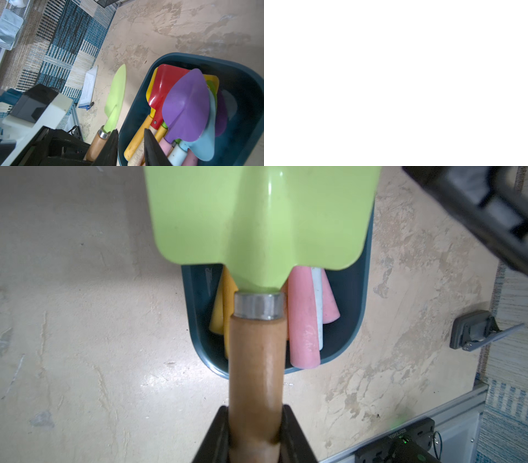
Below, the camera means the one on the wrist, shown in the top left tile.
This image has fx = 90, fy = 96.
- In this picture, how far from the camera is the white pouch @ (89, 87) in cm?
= 58.9
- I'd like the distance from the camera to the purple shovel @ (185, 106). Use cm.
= 14.7
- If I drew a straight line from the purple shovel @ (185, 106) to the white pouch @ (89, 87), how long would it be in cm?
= 56.3
